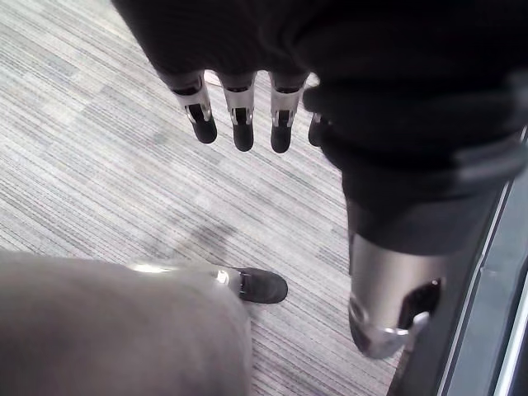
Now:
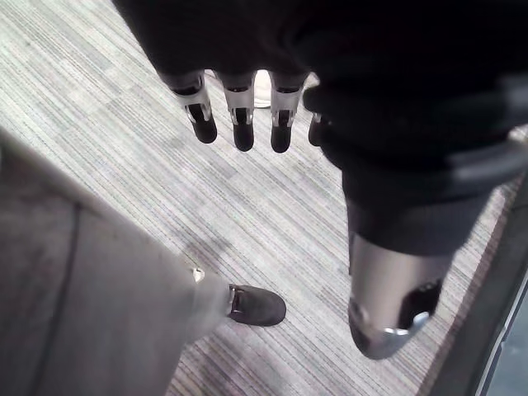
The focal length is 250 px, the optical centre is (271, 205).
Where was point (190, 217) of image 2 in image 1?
[189, 208]
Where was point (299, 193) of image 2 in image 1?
[286, 166]
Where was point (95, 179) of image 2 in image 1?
[91, 188]
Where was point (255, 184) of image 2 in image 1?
[243, 165]
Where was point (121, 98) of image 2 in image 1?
[95, 103]
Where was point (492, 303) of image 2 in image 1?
[470, 235]
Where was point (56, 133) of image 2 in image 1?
[41, 150]
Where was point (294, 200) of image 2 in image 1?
[282, 173]
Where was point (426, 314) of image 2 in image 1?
on the gripper
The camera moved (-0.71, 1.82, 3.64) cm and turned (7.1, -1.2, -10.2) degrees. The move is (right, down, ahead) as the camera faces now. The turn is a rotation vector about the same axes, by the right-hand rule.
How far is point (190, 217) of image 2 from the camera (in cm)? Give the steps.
Same point in image 1: (189, 208)
Lens distortion: small
Without the rotation = (189, 208) rotated by (-7.1, 1.2, 10.2) degrees = (192, 225)
Shift in y = 225 - 217 = 8 px, too small to triangulate
Depth ~ 52.9 cm
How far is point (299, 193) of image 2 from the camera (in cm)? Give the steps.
Same point in image 1: (286, 166)
Lens distortion: small
Without the rotation = (286, 166) rotated by (-7.1, 1.2, 10.2) degrees = (295, 201)
Shift in y = 201 - 193 = 8 px, too small to triangulate
Depth ~ 58.1 cm
